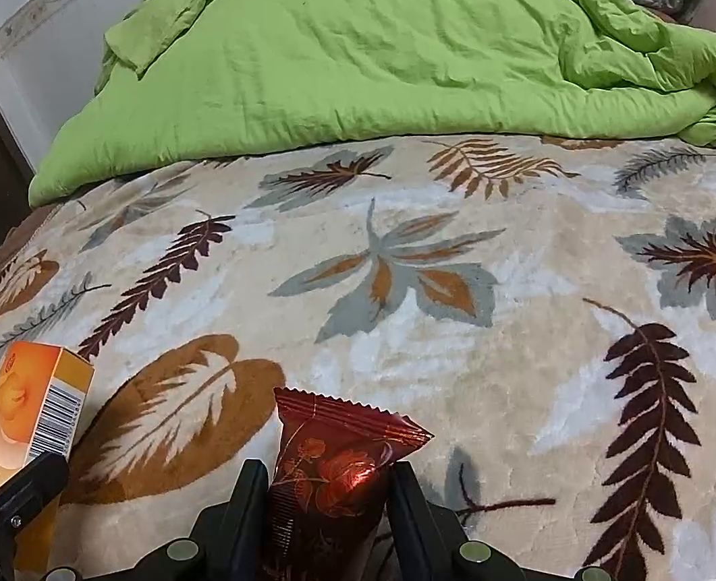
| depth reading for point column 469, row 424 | 181 mm. |
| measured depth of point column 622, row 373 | 186 mm. |
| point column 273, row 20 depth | 526 mm. |
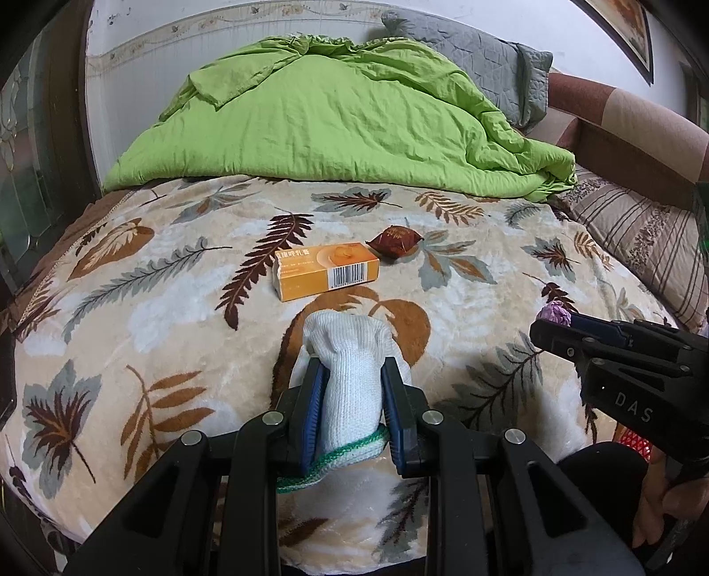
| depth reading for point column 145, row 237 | 314 mm. |
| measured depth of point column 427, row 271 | 310 mm. |
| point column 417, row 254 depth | 336 mm. |
